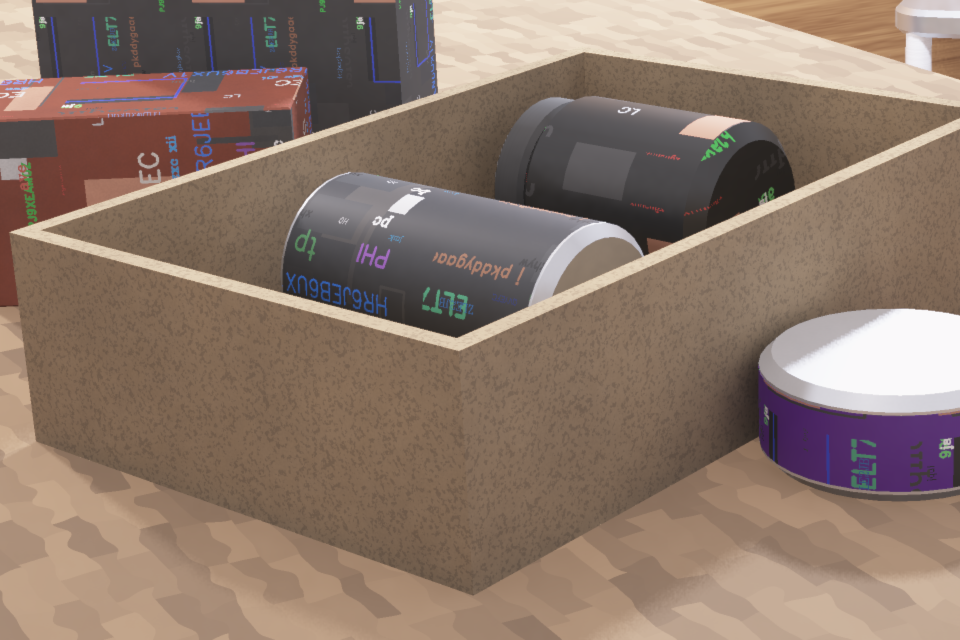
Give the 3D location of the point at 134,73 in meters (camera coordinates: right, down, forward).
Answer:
(-0.150, -0.107, 1.004)

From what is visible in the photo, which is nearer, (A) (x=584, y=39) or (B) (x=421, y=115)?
(B) (x=421, y=115)

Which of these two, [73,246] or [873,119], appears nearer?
[73,246]

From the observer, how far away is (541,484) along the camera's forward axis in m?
0.68

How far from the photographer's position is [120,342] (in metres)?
0.74

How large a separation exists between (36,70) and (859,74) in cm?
46.3

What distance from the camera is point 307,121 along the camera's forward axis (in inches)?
37.36

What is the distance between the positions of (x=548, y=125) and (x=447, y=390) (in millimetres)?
264

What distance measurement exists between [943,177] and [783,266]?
0.10 m

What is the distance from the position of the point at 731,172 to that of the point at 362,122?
0.14m

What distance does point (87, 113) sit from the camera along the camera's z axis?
2.954ft

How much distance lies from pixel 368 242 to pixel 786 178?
0.18 m

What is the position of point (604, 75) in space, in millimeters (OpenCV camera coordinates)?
(52, -101, 959)

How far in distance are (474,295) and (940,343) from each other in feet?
0.49

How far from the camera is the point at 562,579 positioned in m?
0.67

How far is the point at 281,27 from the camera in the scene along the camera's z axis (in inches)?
38.59

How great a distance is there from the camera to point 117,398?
0.75 m

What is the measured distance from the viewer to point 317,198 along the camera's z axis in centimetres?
81.7

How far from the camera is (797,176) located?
90.8 cm

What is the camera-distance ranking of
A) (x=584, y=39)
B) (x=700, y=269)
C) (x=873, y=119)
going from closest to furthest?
(x=700, y=269), (x=873, y=119), (x=584, y=39)

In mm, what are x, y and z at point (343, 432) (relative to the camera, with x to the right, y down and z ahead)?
(-40, 33, 680)

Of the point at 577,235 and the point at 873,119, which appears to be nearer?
the point at 577,235

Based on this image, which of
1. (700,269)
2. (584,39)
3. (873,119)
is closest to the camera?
(700,269)
